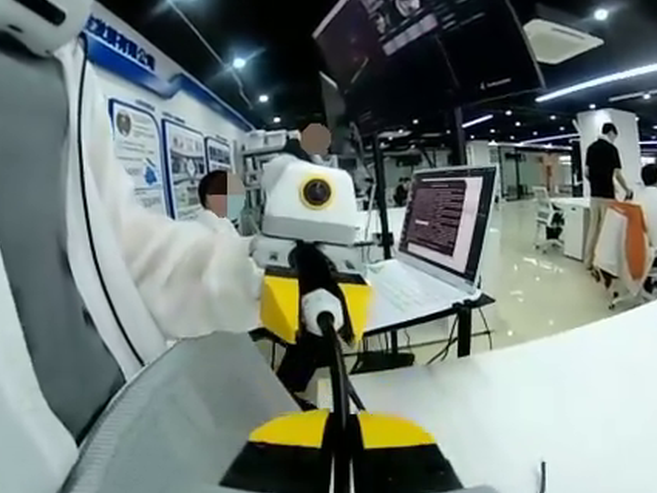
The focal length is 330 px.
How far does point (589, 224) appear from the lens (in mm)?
2789

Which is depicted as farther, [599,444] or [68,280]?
[599,444]

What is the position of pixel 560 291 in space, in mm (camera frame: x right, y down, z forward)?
(2238, 405, 2549)

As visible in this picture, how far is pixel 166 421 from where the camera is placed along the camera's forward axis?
0.253 meters

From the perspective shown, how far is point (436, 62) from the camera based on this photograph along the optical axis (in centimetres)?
49.9

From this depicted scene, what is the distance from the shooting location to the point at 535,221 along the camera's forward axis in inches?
163.01

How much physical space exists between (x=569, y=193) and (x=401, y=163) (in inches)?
119.01

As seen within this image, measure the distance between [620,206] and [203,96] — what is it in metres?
3.994

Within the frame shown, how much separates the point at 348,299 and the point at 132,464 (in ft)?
0.764

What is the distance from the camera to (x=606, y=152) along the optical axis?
225.3 cm

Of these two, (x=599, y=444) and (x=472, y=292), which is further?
(x=472, y=292)

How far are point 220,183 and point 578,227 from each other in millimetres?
3866

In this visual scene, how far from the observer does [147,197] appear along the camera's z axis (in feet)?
6.780

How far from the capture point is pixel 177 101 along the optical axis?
2.547 m

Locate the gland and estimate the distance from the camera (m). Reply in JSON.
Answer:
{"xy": [320, 309], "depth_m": 0.159}

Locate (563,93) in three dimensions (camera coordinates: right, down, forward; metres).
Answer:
(3.698, -2.555, 3.789)

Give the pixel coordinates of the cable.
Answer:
(336, 374)

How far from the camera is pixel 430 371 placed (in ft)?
1.896

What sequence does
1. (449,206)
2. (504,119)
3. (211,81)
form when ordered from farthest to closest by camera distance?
(504,119) > (211,81) > (449,206)
